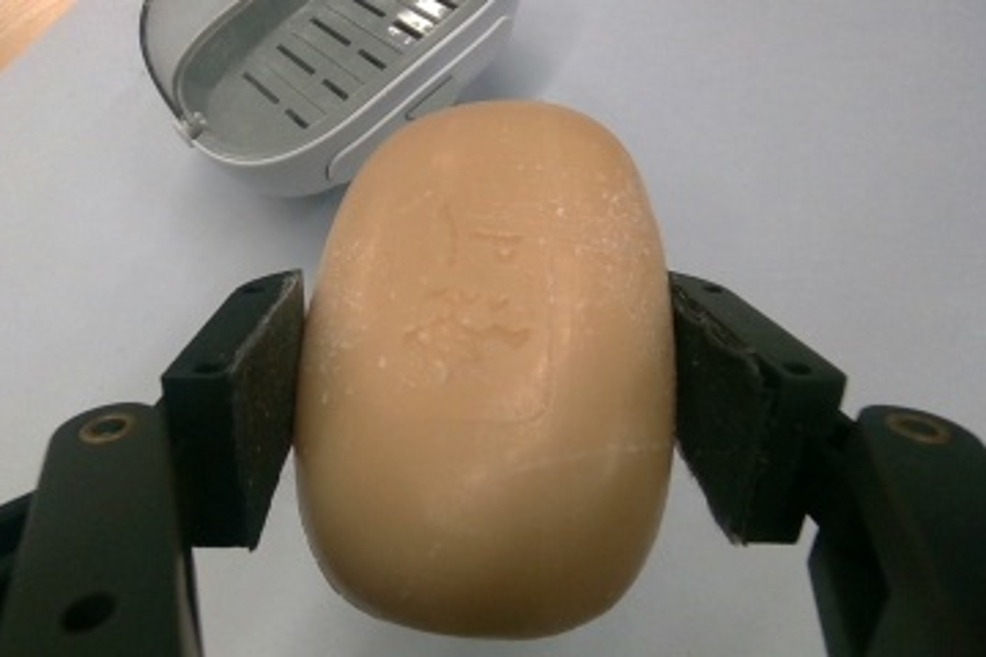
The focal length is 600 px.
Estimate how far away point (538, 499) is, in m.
0.07
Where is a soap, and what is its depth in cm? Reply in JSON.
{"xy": [488, 379], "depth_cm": 7.9}
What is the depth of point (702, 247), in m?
0.21
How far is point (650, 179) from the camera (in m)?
0.22
